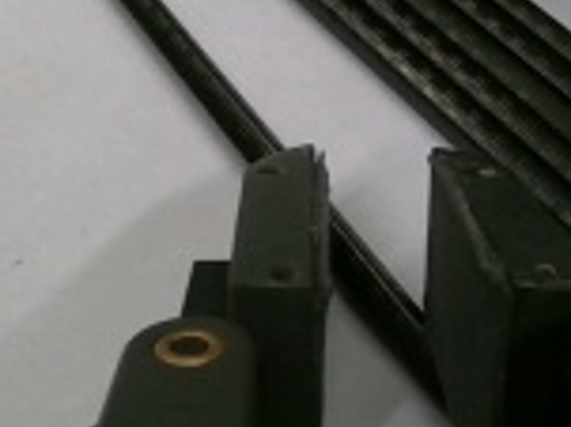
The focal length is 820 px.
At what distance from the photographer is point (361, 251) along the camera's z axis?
0.115 meters

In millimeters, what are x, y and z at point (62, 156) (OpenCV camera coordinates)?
(-32, -8, 120)

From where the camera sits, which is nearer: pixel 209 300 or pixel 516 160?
pixel 209 300

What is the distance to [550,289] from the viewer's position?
0.232 feet

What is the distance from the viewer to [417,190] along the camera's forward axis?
121 millimetres

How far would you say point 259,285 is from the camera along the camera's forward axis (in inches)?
2.88

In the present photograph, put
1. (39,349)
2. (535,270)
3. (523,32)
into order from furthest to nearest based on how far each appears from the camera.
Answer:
(523,32)
(39,349)
(535,270)

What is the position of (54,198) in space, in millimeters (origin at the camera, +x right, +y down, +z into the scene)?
(-33, -2, 117)

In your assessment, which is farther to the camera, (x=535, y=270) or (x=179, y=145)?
(x=179, y=145)

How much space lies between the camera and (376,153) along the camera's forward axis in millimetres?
123

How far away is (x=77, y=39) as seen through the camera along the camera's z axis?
0.420 ft

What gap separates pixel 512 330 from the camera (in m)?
0.072

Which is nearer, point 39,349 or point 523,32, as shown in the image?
point 39,349

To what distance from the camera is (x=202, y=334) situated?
2.80 inches

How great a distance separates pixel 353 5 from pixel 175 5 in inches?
1.13

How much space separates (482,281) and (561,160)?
5.0cm

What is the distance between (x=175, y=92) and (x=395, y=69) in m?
0.034

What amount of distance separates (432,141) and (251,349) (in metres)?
0.063

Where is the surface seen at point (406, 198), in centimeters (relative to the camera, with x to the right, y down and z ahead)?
(1.8, -0.2, 12.0)

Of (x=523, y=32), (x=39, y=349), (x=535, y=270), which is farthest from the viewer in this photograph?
(x=523, y=32)

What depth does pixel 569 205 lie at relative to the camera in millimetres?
117
